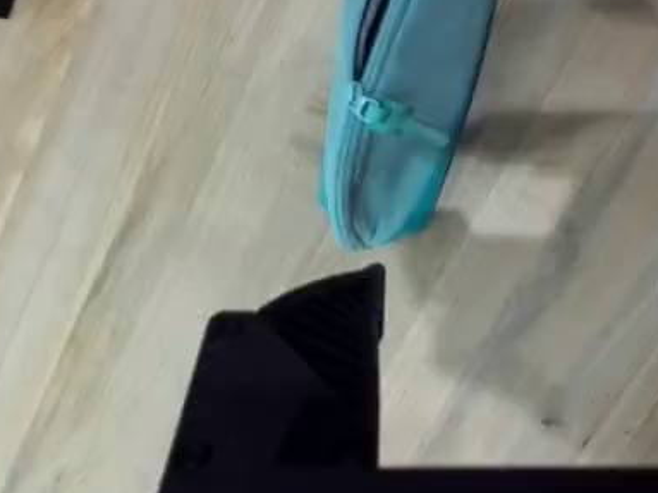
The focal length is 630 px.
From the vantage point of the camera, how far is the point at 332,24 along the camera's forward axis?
0.42 meters

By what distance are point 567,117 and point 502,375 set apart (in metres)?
0.17

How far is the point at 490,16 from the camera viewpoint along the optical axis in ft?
1.23

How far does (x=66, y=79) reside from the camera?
0.49m

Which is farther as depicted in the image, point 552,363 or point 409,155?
point 552,363

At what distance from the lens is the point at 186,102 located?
46.1 centimetres

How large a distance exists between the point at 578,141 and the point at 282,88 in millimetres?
200

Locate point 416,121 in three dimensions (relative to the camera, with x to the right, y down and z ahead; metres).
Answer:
(0.049, -0.070, 0.347)

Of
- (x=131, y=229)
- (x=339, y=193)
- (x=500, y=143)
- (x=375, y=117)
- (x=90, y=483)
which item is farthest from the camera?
(x=90, y=483)

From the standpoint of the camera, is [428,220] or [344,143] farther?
[428,220]

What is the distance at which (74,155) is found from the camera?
19.51 inches

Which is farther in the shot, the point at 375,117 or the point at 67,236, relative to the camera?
the point at 67,236

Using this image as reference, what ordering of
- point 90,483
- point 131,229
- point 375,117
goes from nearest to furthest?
1. point 375,117
2. point 131,229
3. point 90,483

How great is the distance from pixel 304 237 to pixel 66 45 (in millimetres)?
234

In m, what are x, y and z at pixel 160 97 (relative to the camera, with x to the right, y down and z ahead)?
(-0.121, -0.108, 0.467)

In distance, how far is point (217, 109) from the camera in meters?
0.45

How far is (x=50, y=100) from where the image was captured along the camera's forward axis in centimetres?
49.7

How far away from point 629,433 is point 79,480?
16.71 inches

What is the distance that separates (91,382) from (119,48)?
0.843ft

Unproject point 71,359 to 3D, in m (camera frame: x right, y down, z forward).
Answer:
(-0.203, 0.090, 0.517)

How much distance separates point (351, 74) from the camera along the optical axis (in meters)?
0.33

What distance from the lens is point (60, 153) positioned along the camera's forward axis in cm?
49.9

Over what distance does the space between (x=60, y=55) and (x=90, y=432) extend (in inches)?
11.52
